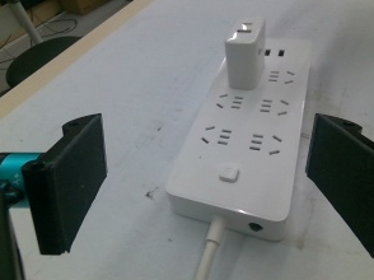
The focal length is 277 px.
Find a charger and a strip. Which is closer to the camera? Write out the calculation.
Charger: pixel (244, 52), depth ≈ 23.2 cm
Strip: pixel (249, 146), depth ≈ 21.0 cm
Depths: 21.0 < 23.2
Closer: strip
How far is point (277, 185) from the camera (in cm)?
18.4
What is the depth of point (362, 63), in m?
0.30
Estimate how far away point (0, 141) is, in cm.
31.8
